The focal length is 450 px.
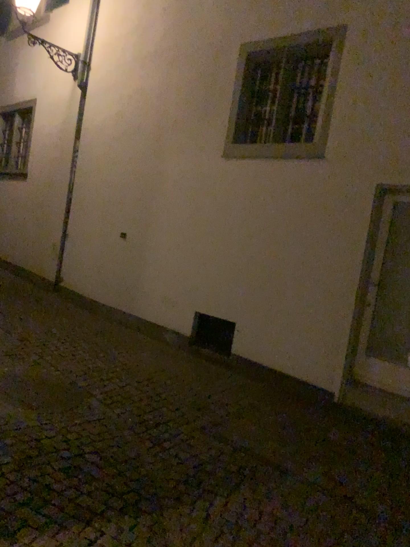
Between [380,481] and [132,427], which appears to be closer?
[380,481]

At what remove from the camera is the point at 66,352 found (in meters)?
4.90

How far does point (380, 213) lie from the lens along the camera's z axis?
418 centimetres

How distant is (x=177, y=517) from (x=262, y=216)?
315cm

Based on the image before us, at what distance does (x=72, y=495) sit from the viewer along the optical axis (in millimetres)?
2535

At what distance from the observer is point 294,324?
4.57 meters

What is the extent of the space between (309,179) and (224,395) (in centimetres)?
228

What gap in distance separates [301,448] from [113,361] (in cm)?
225

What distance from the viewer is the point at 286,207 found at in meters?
4.71

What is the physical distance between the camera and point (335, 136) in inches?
174

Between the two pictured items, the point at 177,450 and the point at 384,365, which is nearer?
the point at 177,450

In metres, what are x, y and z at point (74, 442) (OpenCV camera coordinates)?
(-0.89, 1.20, 3.13)

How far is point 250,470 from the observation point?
3.12 m

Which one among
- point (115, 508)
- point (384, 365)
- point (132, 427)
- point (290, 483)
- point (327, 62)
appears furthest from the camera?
point (327, 62)

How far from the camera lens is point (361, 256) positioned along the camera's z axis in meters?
4.27

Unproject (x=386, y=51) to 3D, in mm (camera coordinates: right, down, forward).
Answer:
(1661, -1969, 4137)

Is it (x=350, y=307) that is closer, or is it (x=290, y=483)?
(x=290, y=483)

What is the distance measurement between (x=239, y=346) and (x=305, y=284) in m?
1.05

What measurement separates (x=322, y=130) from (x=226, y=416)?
2.86m

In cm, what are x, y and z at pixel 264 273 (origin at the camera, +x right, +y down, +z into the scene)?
(64, 6, 482)

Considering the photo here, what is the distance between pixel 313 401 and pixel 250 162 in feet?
8.40

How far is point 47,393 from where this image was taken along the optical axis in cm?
383

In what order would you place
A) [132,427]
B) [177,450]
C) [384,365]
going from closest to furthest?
[177,450], [132,427], [384,365]
